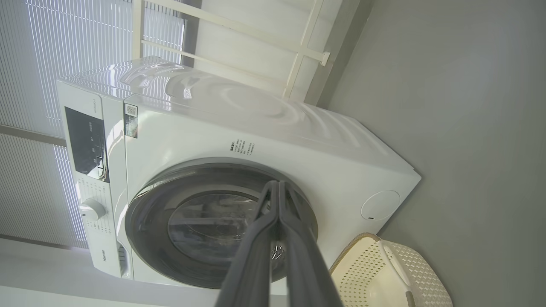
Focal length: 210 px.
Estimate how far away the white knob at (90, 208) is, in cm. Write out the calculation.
Physical size ≈ 5.3 cm
Edge pixels: (85, 201), (98, 219)
Size in pixels = √((98 - 85)² + (219 - 201)²) = 22 px
Depth = focal length × physical size / size in pixels = 210 × 5.3 / 22 = 50.6 cm
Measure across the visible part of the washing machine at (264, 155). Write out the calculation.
Physical size ≈ 90.1 cm
Edge pixels: (77, 194), (372, 134)
Size in pixels = √((372 - 77)² + (194 - 134)²) = 301 px
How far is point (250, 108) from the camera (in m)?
0.585
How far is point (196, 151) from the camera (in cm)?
44.3
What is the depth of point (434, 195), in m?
0.512
